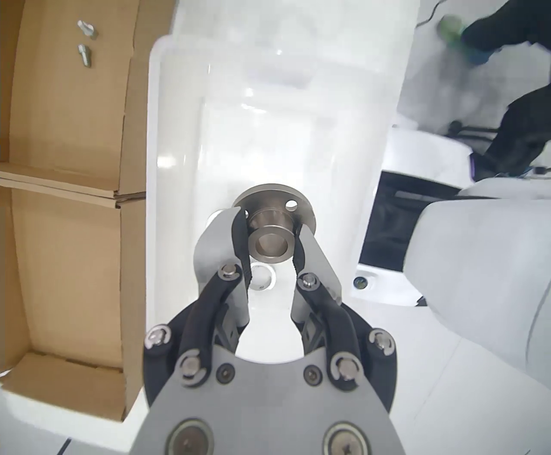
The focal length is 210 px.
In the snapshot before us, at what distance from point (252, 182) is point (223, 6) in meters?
0.206

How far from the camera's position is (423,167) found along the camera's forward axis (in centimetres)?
61.7

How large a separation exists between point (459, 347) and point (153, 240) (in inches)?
71.64

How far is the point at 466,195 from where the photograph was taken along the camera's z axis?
0.953ft

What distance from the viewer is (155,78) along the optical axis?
0.711 ft

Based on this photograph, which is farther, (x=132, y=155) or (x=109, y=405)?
(x=109, y=405)

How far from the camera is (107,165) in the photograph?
0.251 m

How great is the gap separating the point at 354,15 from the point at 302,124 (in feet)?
0.468

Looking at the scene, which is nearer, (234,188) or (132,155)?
(132,155)

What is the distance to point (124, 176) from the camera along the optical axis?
0.201m

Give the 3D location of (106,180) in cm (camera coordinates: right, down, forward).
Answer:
(-19.6, -6.0, 24.0)

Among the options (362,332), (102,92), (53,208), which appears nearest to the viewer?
(362,332)

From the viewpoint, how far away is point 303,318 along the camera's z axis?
0.089 m

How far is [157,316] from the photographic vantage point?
30.4cm

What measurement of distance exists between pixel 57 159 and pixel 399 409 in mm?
2095

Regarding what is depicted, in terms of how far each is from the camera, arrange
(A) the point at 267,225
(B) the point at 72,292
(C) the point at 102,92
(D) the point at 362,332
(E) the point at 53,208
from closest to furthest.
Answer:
(D) the point at 362,332 → (A) the point at 267,225 → (C) the point at 102,92 → (E) the point at 53,208 → (B) the point at 72,292

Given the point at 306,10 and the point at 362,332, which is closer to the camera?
the point at 362,332

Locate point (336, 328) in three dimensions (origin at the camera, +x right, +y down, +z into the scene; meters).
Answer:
(0.024, 0.034, 0.070)

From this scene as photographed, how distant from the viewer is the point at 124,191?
0.671ft

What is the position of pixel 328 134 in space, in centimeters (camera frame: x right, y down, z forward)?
(7.5, -12.1, 25.7)

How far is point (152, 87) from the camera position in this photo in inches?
8.63

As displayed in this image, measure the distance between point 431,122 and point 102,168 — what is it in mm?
1243

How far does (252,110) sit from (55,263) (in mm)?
349
